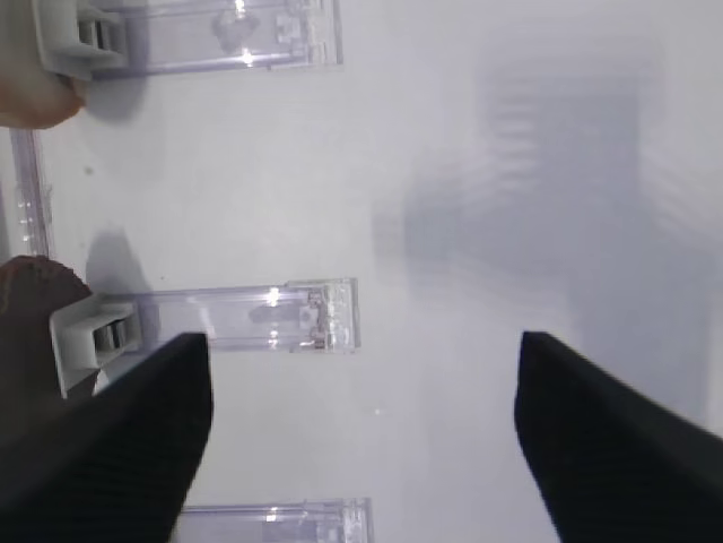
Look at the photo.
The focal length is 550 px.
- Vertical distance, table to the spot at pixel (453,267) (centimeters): 0
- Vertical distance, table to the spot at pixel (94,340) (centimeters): 4
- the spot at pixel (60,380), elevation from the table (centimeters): 5
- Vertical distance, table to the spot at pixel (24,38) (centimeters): 7
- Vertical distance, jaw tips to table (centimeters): 17
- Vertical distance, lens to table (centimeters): 28
